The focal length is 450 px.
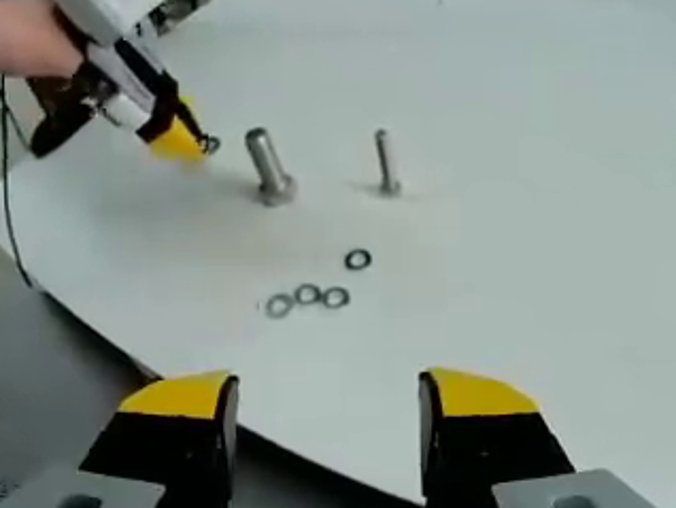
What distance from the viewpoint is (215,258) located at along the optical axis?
355mm

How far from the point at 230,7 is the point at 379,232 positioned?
2.081 ft

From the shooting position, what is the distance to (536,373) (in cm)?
24.6

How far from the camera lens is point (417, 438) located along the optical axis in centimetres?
24.0

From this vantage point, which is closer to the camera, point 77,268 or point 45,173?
point 77,268

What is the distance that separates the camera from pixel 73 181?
47.6 centimetres

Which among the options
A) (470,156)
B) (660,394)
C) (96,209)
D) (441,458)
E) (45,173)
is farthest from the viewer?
(45,173)

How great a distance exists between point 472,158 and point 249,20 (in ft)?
1.65

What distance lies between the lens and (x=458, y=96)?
0.42m

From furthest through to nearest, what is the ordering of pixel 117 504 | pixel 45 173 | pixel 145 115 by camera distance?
pixel 45 173 > pixel 145 115 > pixel 117 504

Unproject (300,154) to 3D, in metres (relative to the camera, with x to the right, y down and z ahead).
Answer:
(-0.034, -0.093, 0.413)

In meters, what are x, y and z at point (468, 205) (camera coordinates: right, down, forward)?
(0.100, -0.035, 0.335)

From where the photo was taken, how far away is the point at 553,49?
0.44m

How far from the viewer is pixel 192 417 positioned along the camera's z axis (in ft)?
0.29

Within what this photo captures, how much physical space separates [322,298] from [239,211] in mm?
122

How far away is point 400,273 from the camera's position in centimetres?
31.2

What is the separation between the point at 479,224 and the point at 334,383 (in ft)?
0.50

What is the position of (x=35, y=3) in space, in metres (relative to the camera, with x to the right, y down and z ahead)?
(-0.202, -0.159, 0.215)

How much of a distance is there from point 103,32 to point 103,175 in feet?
0.87

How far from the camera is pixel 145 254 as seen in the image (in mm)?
373

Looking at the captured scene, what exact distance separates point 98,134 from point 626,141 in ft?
2.03

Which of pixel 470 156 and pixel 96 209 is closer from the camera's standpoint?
pixel 470 156

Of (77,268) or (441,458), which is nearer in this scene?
(441,458)
